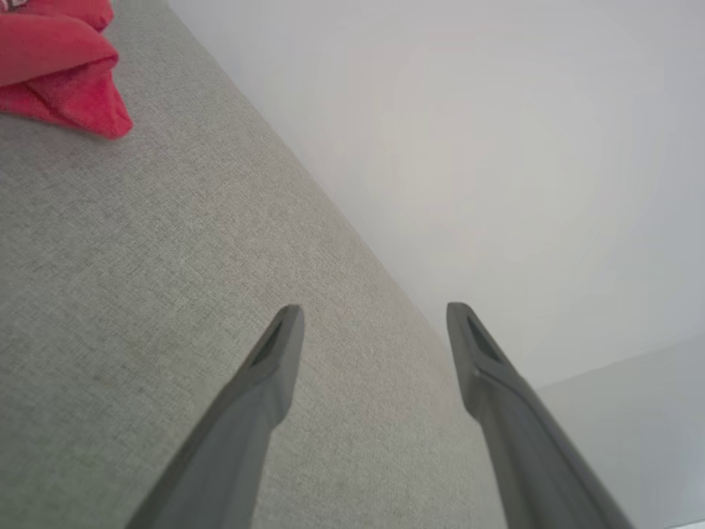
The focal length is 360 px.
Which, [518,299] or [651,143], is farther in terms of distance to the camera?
[518,299]

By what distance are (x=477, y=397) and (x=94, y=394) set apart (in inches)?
5.70

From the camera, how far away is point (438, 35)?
0.436 m

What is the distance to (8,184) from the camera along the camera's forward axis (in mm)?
153

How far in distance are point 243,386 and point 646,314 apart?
74.9 centimetres

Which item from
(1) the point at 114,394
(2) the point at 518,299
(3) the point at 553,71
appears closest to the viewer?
(1) the point at 114,394

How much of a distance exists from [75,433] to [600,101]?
580 millimetres

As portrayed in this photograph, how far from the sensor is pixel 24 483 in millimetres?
120

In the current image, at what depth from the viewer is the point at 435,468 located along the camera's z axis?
292 mm

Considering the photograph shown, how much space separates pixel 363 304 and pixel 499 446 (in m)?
0.261

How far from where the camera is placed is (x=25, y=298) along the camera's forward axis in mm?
141

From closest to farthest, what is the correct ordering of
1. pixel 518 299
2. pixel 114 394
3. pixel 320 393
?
pixel 114 394, pixel 320 393, pixel 518 299

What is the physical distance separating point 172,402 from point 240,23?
49.3 cm

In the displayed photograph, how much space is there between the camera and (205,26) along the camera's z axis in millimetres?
480

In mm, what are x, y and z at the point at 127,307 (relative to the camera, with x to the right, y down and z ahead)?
(-100, 19, 168)

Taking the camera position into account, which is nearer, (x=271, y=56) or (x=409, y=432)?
(x=409, y=432)

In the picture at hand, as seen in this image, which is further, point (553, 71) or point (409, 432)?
point (553, 71)

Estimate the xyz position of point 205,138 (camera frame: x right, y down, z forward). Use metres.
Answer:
(-0.107, -0.093, 0.269)

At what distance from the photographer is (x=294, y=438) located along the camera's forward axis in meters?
0.201

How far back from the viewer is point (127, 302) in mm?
169

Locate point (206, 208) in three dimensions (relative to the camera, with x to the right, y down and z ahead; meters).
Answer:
(-0.091, -0.036, 0.234)

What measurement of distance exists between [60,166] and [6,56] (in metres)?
0.060

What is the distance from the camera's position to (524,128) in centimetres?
47.4
